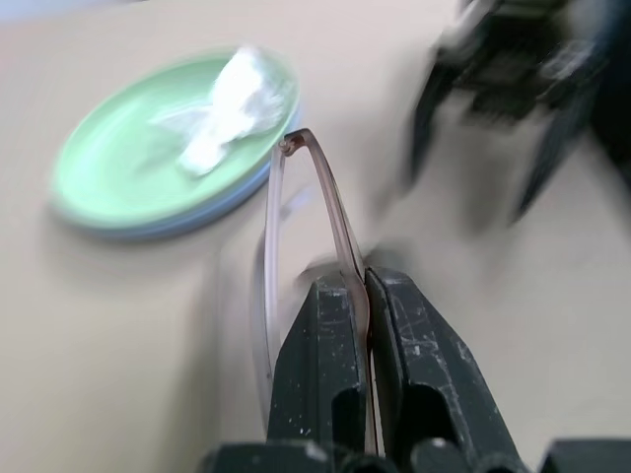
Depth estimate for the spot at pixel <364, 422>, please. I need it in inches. It's roughly 2.5in from the lens.
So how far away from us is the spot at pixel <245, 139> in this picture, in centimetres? Around 28.7cm.
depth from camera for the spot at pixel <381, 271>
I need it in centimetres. 8.9cm, roughly.
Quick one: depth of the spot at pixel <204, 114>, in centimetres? Its depth is about 30.8cm.
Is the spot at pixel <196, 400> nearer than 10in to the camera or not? Yes.
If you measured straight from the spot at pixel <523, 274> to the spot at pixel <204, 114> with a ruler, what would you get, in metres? They're about 0.252m apart.
